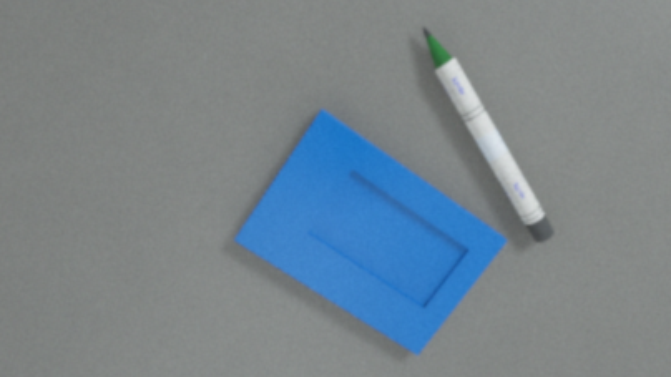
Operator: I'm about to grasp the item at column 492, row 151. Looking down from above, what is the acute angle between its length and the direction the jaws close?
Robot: roughly 56°
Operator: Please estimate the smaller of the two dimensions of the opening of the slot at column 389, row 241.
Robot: roughly 0.04 metres
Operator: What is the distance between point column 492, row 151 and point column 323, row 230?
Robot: roughly 0.10 metres
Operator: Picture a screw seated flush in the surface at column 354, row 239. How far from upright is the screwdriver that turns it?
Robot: roughly 0°
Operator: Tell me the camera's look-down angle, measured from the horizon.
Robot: roughly 78°
